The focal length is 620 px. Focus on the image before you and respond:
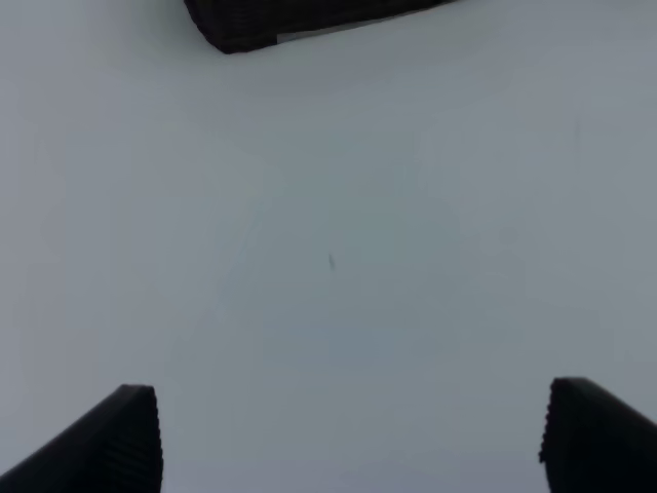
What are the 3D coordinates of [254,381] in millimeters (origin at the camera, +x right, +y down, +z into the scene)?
(-48, 78, 374)

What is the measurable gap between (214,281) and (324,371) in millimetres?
95

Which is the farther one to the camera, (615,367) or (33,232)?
(33,232)

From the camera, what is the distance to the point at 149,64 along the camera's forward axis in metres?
0.497

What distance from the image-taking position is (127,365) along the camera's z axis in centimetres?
38.2

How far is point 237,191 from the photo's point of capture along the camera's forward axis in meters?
0.439

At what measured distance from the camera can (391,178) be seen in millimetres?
438

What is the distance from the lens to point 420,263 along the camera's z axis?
40.7cm

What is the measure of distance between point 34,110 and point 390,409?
13.70 inches

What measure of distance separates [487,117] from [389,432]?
0.785 feet

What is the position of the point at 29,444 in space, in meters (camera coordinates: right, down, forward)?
(-0.175, 0.111, 0.362)

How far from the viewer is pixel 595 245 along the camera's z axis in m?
0.407

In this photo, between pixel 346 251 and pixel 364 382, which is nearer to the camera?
pixel 364 382

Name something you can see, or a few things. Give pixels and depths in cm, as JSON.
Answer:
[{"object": "dark basket", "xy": [288, 15], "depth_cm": 47.9}]

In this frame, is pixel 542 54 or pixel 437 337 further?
pixel 542 54

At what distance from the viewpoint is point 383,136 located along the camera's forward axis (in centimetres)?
45.6

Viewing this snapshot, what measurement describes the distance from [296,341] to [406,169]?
0.481 ft

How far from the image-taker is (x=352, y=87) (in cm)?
47.8
